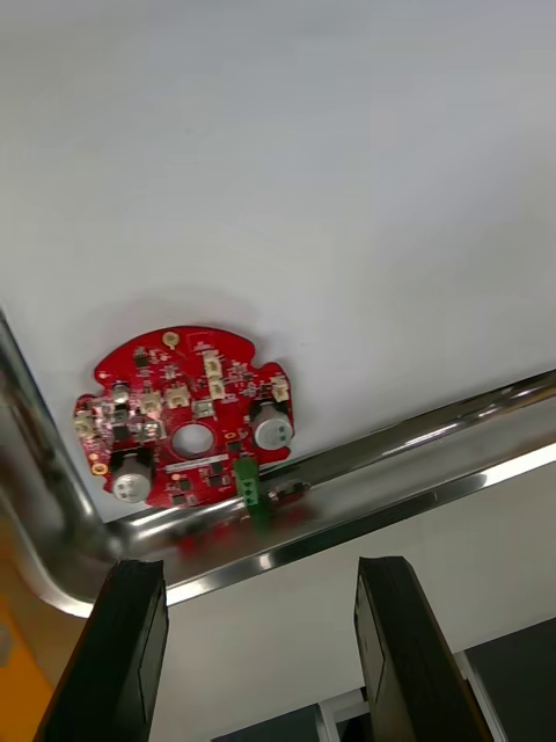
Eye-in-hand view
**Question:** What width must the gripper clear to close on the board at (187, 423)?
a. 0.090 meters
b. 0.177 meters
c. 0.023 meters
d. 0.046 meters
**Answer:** a

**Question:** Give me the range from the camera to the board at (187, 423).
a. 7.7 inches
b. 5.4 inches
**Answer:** a

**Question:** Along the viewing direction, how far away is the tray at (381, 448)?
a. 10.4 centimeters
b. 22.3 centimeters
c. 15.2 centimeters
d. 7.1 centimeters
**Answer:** b

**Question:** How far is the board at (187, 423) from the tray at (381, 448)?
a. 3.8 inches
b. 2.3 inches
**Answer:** a

